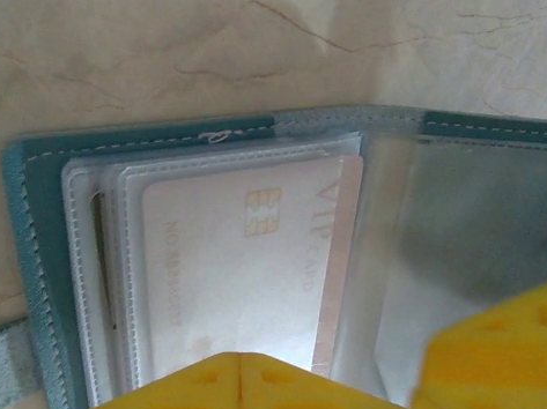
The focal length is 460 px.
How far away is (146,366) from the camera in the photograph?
10.4 centimetres

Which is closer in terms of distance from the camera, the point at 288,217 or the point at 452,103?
the point at 288,217

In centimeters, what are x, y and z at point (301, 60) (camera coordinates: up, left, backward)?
(3.3, -0.6, -10.6)

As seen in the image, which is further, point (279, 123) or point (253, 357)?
point (279, 123)

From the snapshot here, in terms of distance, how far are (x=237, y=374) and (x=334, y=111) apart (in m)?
0.07

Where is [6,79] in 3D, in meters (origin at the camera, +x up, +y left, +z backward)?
(0.022, 0.047, -0.076)

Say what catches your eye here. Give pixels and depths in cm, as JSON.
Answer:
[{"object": "pale credit card", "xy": [233, 261], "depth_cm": 10.4}, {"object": "marbled table", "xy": [221, 20], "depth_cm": 9.2}]

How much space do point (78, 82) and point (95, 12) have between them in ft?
0.04

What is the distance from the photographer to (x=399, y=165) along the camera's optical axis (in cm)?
11.8

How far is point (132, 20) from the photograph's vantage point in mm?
84

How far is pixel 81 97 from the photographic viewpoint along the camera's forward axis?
8.4 centimetres

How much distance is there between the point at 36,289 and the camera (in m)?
0.09

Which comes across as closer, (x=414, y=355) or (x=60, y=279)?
(x=60, y=279)

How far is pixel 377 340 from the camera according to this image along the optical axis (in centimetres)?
13.9

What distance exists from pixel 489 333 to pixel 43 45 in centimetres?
10.3

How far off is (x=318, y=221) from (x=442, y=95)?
55 mm

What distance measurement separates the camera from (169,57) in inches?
3.54

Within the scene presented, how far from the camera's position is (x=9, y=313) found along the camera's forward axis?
94 mm
